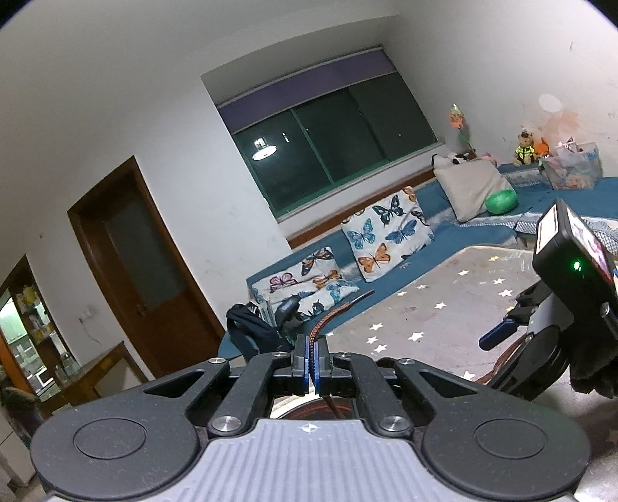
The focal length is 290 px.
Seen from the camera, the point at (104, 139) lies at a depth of 1772 millimetres.
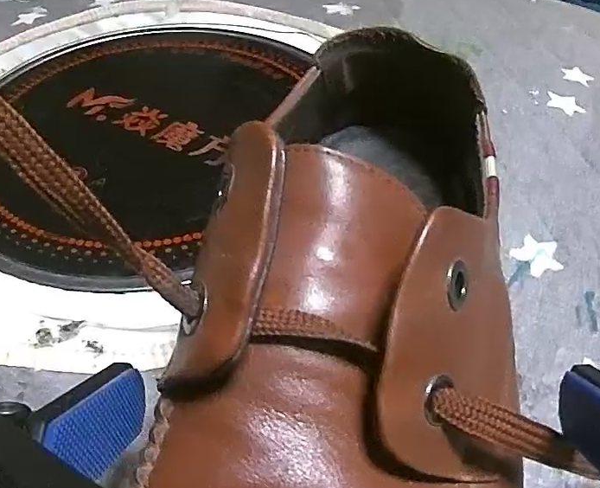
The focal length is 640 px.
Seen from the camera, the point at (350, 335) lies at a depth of 132 millimetres.
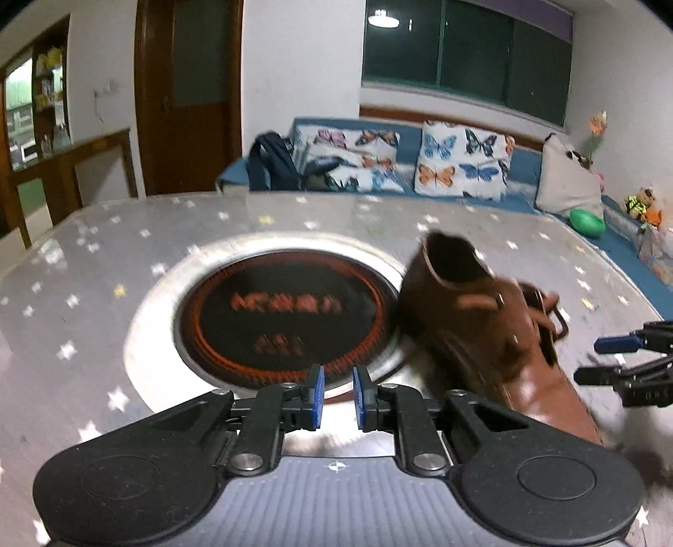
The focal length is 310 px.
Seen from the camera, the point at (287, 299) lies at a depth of 320 millimetres.
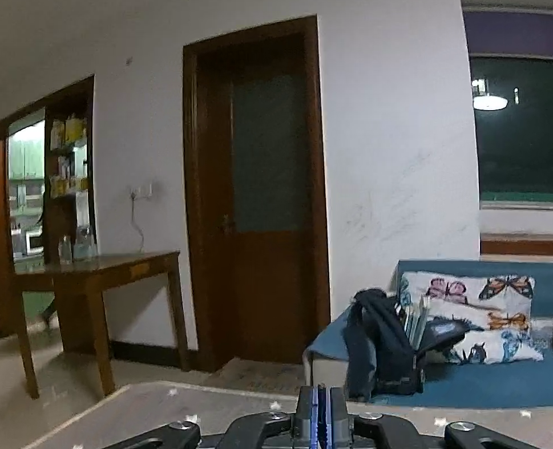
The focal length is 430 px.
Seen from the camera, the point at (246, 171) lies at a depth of 2615 millimetres.
